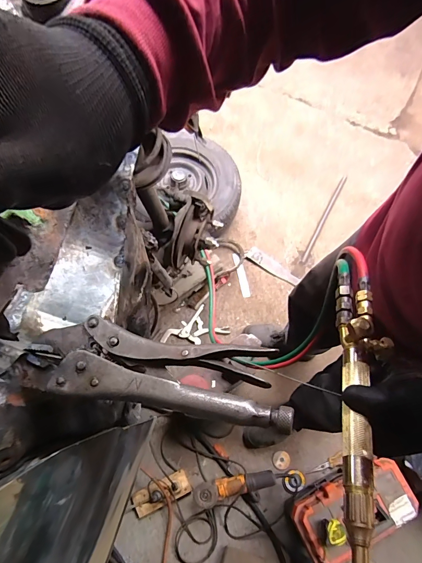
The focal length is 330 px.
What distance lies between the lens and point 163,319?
52.34 inches

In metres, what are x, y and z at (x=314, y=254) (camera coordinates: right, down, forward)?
(0.479, -0.104, 1.585)

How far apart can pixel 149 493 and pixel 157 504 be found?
68mm

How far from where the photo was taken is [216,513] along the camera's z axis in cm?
104.3

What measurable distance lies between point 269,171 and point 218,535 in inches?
63.21

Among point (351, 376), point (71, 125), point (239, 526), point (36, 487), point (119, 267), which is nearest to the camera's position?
point (71, 125)

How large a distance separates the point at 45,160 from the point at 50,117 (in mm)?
17

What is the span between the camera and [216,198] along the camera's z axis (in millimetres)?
1478

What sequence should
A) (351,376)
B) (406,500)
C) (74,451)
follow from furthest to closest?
1. (406,500)
2. (351,376)
3. (74,451)

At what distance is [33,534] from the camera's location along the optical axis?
8.53 inches

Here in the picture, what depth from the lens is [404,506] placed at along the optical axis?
90.9cm

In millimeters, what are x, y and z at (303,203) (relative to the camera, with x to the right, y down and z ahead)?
(454, -357, 1720)

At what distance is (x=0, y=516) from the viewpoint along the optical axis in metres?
0.203

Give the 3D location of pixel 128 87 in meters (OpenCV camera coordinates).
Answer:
(-0.042, -0.095, 0.190)

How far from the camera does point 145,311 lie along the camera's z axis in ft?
1.748

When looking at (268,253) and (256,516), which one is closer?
(256,516)

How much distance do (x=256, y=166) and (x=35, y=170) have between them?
170.8 cm

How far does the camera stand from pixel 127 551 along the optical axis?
0.963 meters

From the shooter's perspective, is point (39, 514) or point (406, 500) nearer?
point (39, 514)

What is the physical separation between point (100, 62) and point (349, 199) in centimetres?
180.0

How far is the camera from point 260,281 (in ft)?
4.809

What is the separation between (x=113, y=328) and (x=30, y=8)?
0.442 m

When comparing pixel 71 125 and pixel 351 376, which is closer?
pixel 71 125
